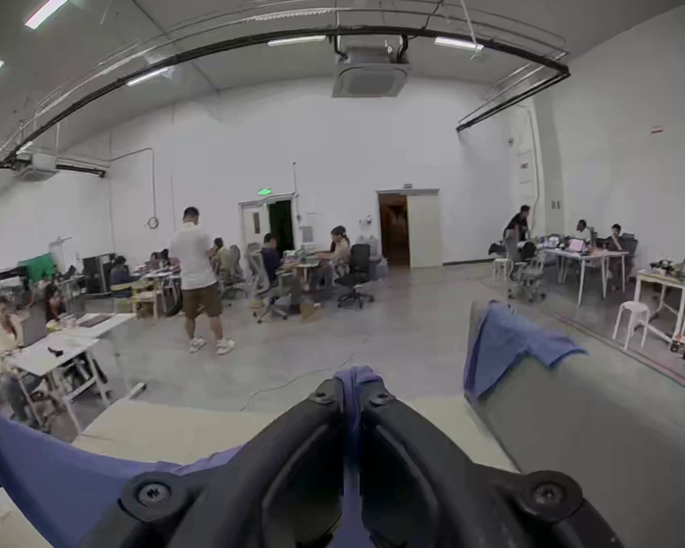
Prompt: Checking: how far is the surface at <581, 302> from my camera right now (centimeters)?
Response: Approx. 333.1 cm.

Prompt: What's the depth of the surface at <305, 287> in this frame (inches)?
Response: Approx. 186.2 in.

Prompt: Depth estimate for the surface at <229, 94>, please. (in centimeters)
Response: Approx. 610.9 cm.

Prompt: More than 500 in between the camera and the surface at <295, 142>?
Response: No.

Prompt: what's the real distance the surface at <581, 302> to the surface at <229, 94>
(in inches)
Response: Approx. 362.6 in.

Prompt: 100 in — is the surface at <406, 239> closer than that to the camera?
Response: No.

